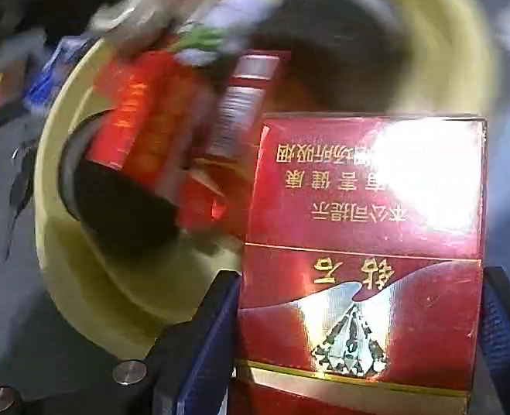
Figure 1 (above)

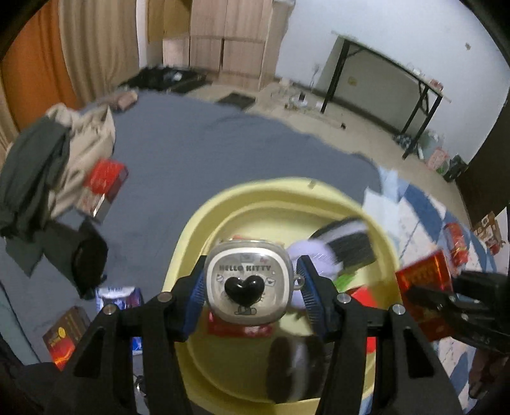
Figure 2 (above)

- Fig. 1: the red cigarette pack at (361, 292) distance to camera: 10.1 centimetres.
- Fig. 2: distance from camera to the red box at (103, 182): 21.9 centimetres.
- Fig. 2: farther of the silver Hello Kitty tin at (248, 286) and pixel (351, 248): Pixel (351, 248).
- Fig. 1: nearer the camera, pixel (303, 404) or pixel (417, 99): Pixel (303, 404).
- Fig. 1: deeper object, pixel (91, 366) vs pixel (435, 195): Pixel (91, 366).
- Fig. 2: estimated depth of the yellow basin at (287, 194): 22.9 centimetres.
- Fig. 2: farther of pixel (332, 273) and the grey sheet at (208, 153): The grey sheet at (208, 153).
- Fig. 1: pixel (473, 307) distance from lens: 9.2 centimetres.
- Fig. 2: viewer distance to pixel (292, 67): 153.2 centimetres.
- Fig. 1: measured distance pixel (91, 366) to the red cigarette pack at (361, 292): 25.4 centimetres.
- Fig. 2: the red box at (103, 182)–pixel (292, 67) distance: 198.5 centimetres.
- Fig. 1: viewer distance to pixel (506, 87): 21.8 centimetres.
